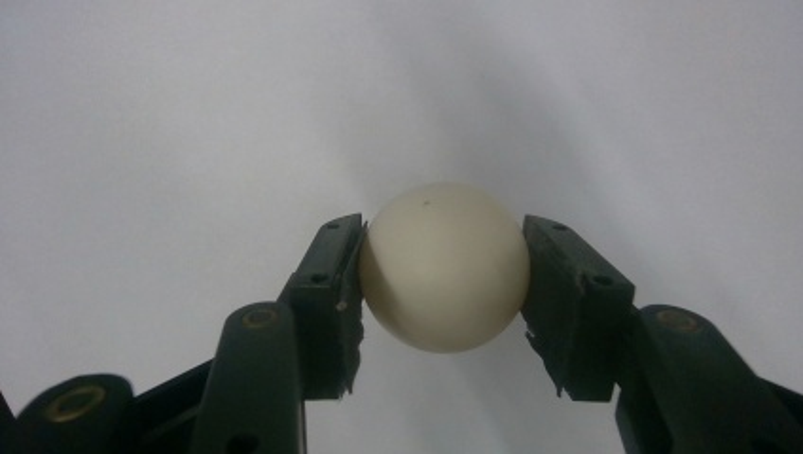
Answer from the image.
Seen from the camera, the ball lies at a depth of 7cm.
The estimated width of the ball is 3cm.
